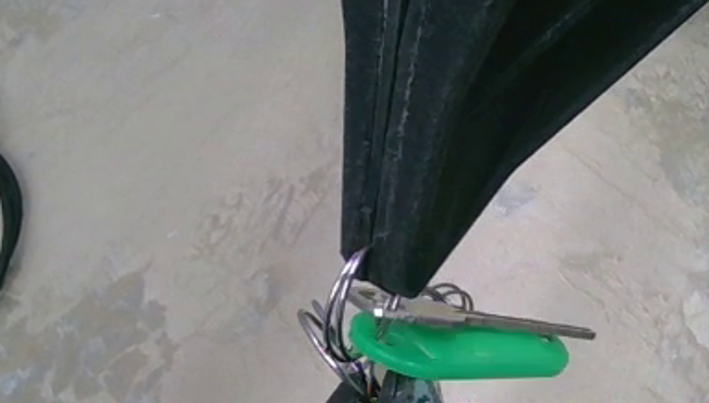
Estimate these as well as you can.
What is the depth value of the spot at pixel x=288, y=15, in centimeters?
60.6 cm

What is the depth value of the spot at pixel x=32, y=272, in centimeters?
49.8 cm

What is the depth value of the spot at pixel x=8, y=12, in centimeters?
65.4 cm

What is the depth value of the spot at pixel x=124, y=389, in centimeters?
44.0 cm

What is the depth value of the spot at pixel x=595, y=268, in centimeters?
44.0 cm

